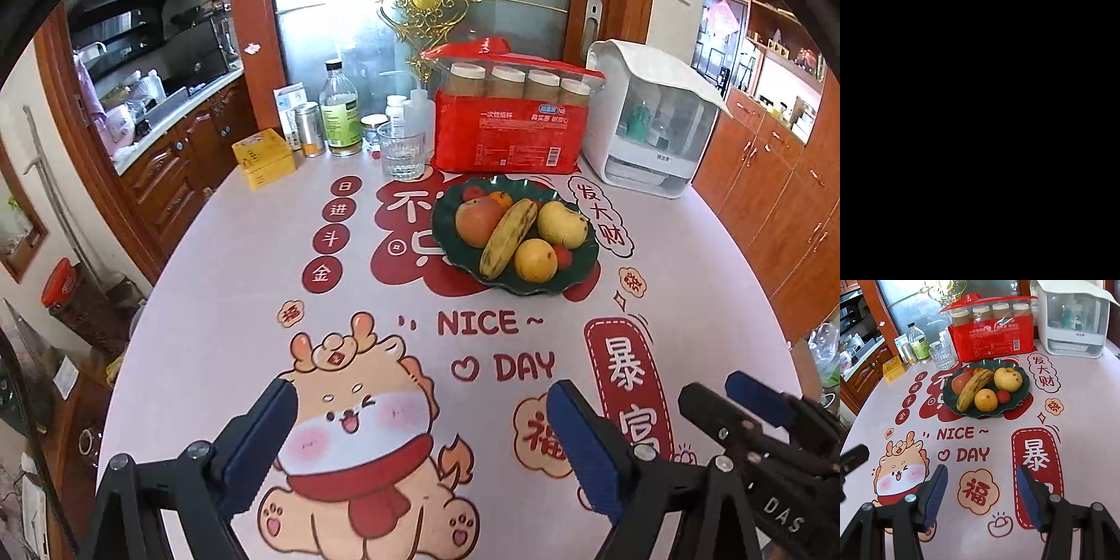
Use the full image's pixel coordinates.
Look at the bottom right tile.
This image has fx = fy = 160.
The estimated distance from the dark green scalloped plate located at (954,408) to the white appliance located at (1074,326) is 47 centimetres.
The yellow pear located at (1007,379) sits 36 centimetres from the camera.
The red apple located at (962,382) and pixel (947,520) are 32 centimetres apart.
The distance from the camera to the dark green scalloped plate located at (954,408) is 38 centimetres.
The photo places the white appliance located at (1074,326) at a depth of 38 centimetres.
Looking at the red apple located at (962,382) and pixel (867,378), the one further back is pixel (867,378).
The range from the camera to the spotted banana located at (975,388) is 36 centimetres.
